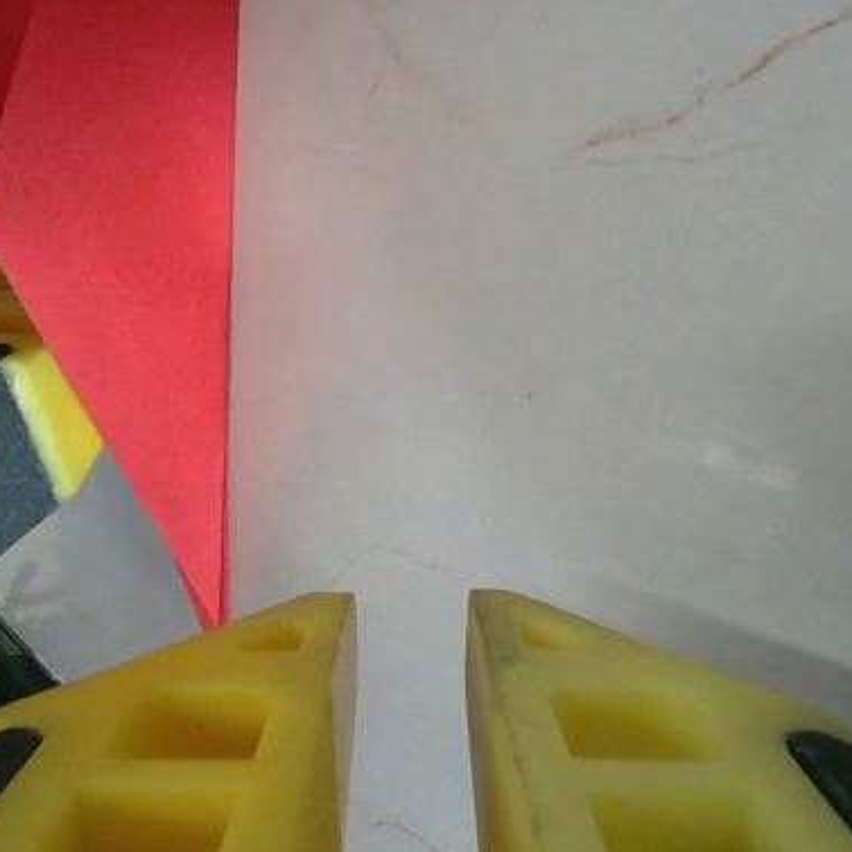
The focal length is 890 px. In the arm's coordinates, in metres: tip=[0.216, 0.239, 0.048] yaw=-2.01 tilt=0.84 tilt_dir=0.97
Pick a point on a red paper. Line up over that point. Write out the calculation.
Red paper: at (111, 161)
Spot straight below the gripper: (627, 506)
Error right in the picture: about -0.093 m
Error up in the picture: about 0.037 m
Picture right, in the arm's axes = (cos(yaw), sin(yaw)) = (cos(-2.01), sin(-2.01)) = (-0.425, -0.905)
Picture up, in the arm's axes = (-sin(yaw), cos(yaw)) = (0.905, -0.425)
Move = error right * picture right + error up * picture up = -0.093 * (-0.425, -0.905) + 0.037 * (0.905, -0.425) = (0.073, 0.068) m
Target = tip + move = (0.216, 0.239) + (0.073, 0.068) = (0.289, 0.307) m
Distance to move = sqrt(0.073^2 + 0.068^2) = 0.100 m
Lined up to begin with (within 0.02 m)? 0.100 >= 0.02, so no
